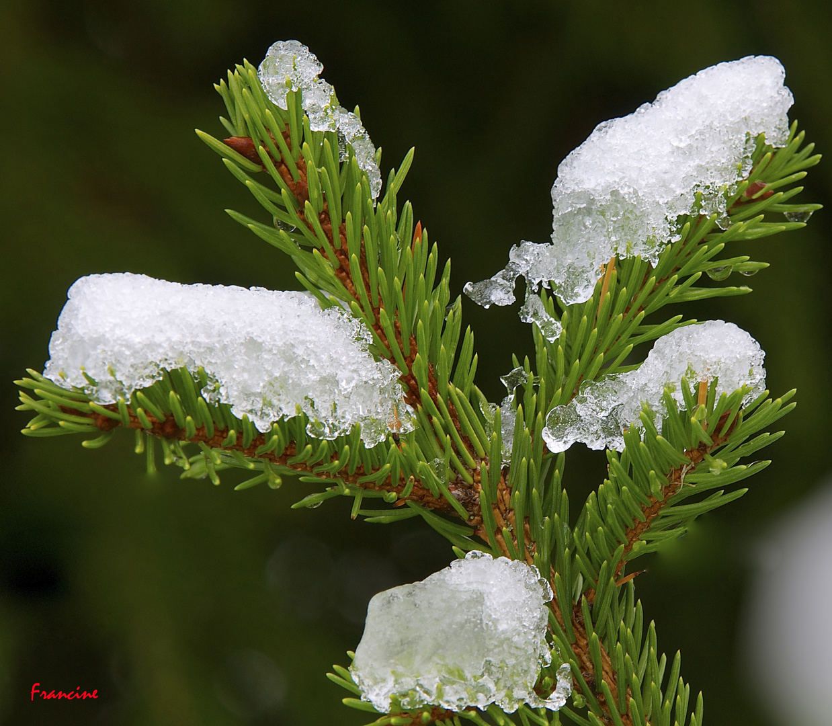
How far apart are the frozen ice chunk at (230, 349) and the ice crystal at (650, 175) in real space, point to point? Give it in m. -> about 0.088m
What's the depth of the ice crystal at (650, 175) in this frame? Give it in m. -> about 0.189m
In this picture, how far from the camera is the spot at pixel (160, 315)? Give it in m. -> about 0.171m
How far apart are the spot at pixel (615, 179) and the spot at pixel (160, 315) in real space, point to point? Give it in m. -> about 0.091m
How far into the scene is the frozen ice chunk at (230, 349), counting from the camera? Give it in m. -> about 0.174m
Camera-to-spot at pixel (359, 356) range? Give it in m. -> about 0.184m
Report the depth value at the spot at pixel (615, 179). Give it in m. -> about 0.190m
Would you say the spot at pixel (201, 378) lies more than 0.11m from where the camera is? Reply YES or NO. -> YES
